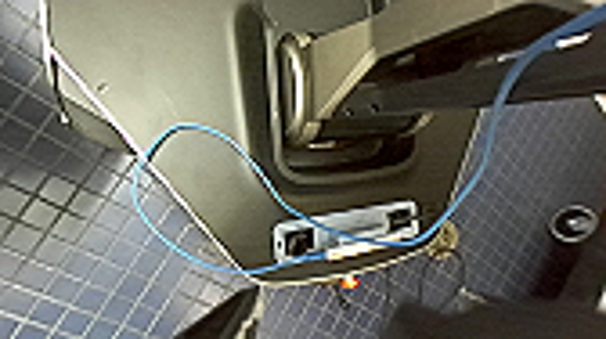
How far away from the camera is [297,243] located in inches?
16.07

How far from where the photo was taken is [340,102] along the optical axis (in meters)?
0.304

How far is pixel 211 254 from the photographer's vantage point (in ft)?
2.307

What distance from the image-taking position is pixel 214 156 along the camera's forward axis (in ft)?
1.227

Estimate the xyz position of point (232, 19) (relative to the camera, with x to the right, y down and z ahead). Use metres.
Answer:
(-0.078, -0.187, 0.380)

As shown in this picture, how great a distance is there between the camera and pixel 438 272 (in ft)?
3.236

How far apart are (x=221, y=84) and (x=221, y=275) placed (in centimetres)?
47.6

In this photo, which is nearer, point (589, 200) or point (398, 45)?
point (398, 45)

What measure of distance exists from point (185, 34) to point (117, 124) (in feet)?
0.414

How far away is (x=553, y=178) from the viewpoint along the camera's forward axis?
3.761 feet

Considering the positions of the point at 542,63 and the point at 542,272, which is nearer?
the point at 542,63

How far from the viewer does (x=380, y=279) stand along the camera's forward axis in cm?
90.5

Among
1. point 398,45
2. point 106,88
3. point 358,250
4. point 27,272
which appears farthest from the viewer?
point 27,272

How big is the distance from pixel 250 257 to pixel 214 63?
23.4 cm

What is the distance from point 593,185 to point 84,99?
163.0 centimetres

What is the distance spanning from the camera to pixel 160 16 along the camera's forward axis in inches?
13.99

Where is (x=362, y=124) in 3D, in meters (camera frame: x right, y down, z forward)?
(0.072, -0.061, 0.364)
